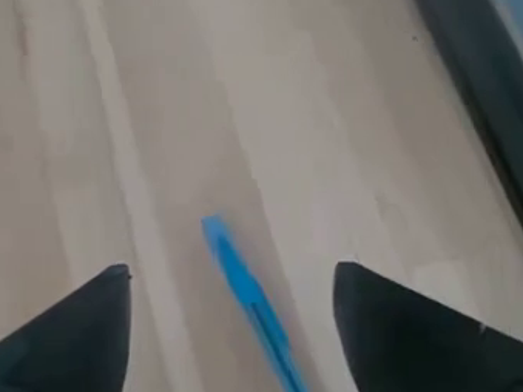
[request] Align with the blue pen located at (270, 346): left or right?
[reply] right
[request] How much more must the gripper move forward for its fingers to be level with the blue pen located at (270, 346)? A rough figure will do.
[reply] 8 cm
